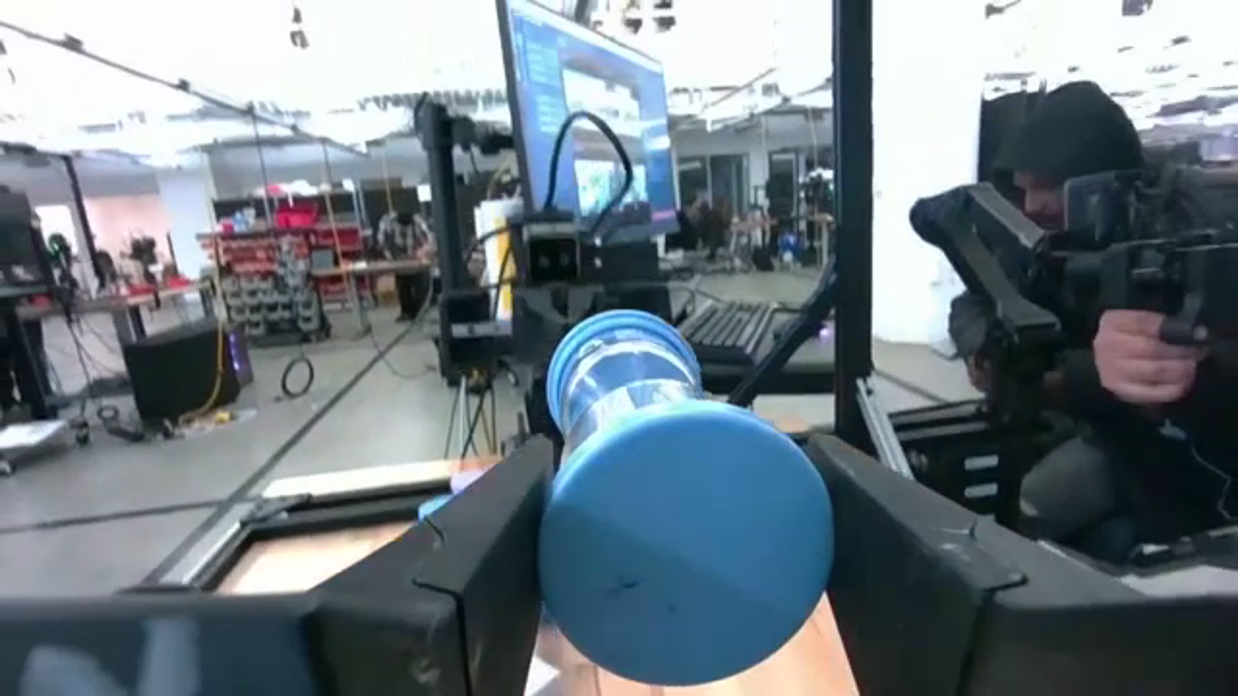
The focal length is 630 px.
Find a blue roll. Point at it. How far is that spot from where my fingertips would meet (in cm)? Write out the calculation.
Where the fingertips would meet: at (682, 463), depth ~ 11.0 cm
Blue roll: at (666, 492), depth ~ 8.7 cm
Ahead = object depth - fingertip depth = 8.7 - 11.0 = -2.3 cm
Right of the fingertips ~ -0.4 cm
Down from the fingertips ~ 0.0 cm
Straight-line distance = sqrt(ahead**2 + right**2 + down**2) = sqrt((-2.3)**2 + (-0.4)**2 + 0.0**2) = 2.3 cm
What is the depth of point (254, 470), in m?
3.114
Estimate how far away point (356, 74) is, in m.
4.737
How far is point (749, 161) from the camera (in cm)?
507.6
